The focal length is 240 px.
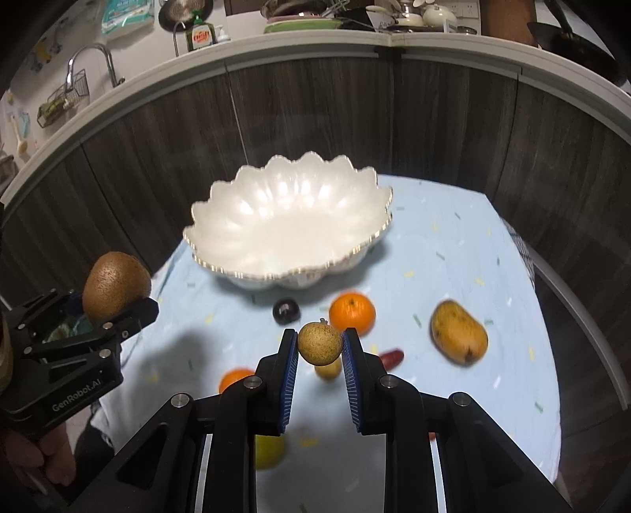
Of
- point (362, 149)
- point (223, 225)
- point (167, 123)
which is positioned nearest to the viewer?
point (223, 225)

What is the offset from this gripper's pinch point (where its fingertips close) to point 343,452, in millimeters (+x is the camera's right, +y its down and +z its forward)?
(20, 117, 35)

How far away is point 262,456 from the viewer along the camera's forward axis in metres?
0.138

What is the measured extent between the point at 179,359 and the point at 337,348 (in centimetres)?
21.8

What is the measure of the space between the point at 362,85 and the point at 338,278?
0.552 metres

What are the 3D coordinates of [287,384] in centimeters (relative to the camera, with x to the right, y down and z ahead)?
(-1.1, 3.9, 7.8)

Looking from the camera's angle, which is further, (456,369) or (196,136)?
(196,136)

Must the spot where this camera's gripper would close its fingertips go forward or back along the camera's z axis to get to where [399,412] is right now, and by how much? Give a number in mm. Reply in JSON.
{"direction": "back", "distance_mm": 72}

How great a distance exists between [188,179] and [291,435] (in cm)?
58.8

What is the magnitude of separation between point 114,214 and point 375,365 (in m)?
0.709

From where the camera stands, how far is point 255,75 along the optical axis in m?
0.405

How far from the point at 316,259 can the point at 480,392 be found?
250mm

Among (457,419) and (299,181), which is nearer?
(457,419)

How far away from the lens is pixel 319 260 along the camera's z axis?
0.312 meters

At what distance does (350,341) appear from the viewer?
0.103 metres

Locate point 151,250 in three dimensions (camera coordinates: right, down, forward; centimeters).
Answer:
(-49.1, -6.4, 59.0)

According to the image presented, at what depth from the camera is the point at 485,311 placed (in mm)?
236

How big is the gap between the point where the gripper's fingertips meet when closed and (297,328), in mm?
132

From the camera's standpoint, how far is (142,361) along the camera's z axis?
23.0cm

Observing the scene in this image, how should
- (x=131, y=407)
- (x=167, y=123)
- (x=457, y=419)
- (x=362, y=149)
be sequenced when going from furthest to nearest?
(x=362, y=149)
(x=167, y=123)
(x=131, y=407)
(x=457, y=419)

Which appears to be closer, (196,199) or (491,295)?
(491,295)

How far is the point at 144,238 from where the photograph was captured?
555mm

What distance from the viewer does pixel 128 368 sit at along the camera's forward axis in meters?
0.220

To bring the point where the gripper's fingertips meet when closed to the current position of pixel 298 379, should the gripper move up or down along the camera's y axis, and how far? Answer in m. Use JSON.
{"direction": "down", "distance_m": 0.066}

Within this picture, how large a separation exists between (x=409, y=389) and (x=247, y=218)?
37.2 centimetres

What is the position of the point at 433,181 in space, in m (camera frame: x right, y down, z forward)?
(0.308, -0.244, 0.573)

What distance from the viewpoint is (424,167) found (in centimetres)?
58.1
